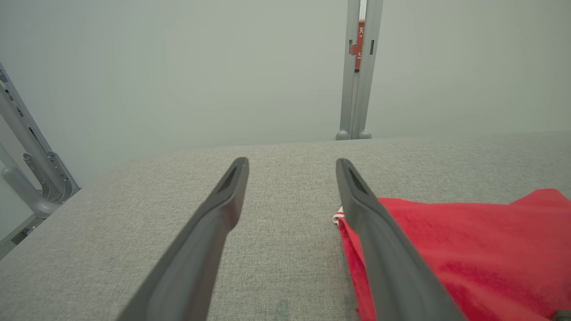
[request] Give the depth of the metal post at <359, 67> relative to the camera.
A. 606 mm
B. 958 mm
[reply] A.
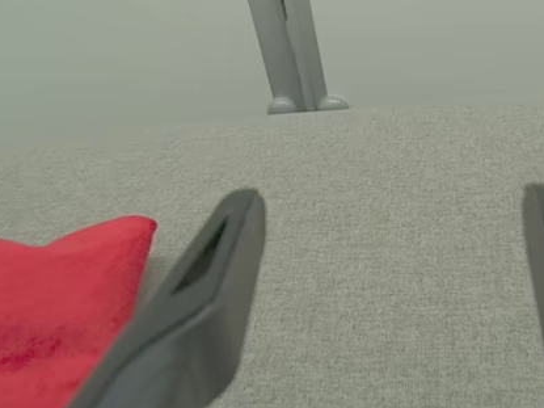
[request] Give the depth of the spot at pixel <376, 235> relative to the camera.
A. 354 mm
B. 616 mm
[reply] A.
